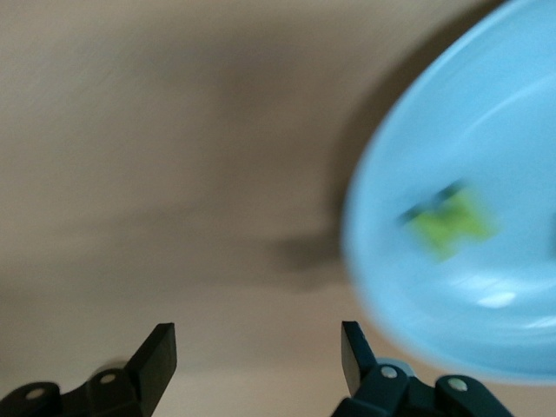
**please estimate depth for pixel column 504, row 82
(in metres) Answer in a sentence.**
That's 0.126 metres.

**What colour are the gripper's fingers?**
The gripper's fingers are black.

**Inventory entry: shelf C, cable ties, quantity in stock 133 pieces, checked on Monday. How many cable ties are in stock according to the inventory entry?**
133 pieces

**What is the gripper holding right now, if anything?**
Nothing, it is empty.

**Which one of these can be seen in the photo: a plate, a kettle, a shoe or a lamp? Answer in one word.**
Plate

